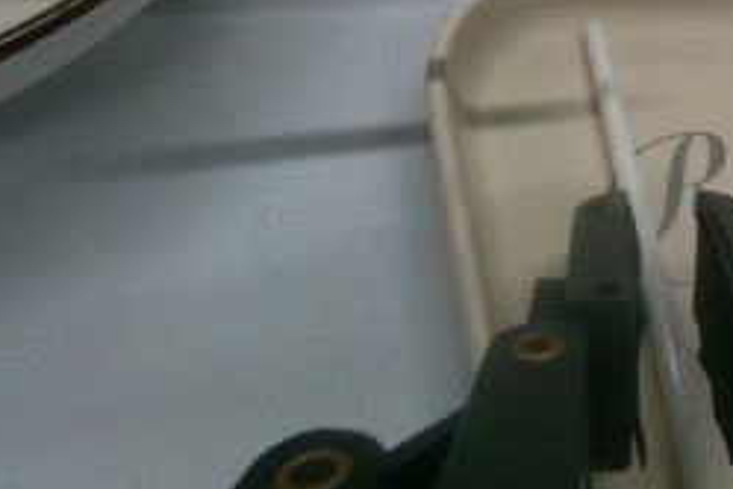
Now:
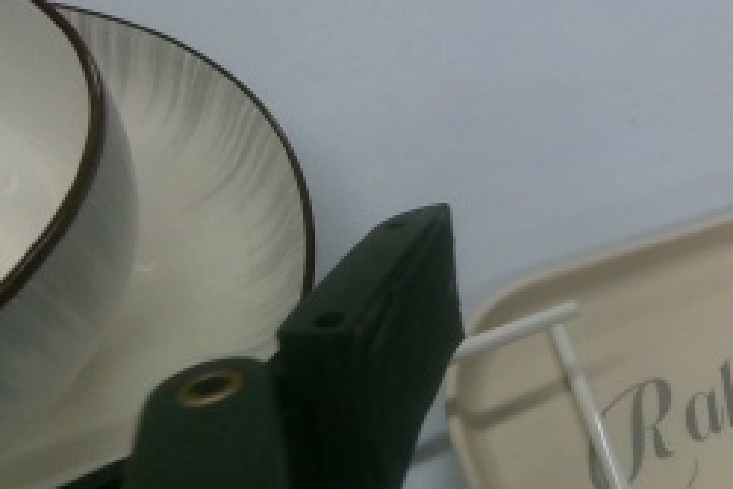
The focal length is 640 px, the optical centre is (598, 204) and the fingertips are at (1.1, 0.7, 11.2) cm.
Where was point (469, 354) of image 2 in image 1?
[472, 23]
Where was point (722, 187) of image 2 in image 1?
out of view
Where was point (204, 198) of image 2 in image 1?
out of view
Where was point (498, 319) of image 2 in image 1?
out of view
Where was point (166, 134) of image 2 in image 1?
out of view
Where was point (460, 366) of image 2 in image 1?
[458, 28]
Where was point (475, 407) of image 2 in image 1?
[470, 99]
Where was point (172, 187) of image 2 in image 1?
out of view
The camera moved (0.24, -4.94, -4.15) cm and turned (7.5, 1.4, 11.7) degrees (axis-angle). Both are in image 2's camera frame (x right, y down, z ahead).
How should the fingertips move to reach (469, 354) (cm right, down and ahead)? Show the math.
Match in image 1: (472, 23)
Lens distortion: small
Without the rotation = (472, 23) rotated by (-7.5, -1.4, -11.7) degrees = (434, 139)
Parallax in y = 139 - 354 = -215 px
Pixels from centre = 139 - 204 = -65 px
Depth = (focal length · move down - pixels from centre · move ahead) / parallax = (640 · (-4.94) - (-65) · (-4.15)) / (-215) = (-3161.6 - 269.75) / (-215) = -3431.35 / (-215) = 16.0 cm
Right of the camera = (x - centre x) · depth / focal length = (469 - 598) · 16.0 / 640 = -3.2 cm
Down from the camera = (y - centre y) · depth / focal length = (354 - 204) · 16.0 / 640 = 3.8 cm
Offset = (right, down, depth) - fingertips = (-3.2, 3.8, 16.0) - (1.1, 0.7, 11.2) = (-4.3, 3.1, 4.8) cm
Is that point where the fingertips would close? no
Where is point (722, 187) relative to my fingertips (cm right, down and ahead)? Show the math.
Match in image 1: out of view, so can't triangulate
Depth ≈ 22.8 cm
Right of the camera = (x - centre x) · depth / focal length = (722 - 598) · 22.8 / 640 = 4.4 cm
Down from the camera = (y - centre y) · depth / focal length = (187 - 204) · 22.8 / 640 = -0.6 cm
Offset = (right, down, depth) - fingertips = (4.4, -0.6, 22.8) - (1.1, 0.7, 11.2) = (3.3, -1.3, 11.6) cm
Is that point where the fingertips would close? no
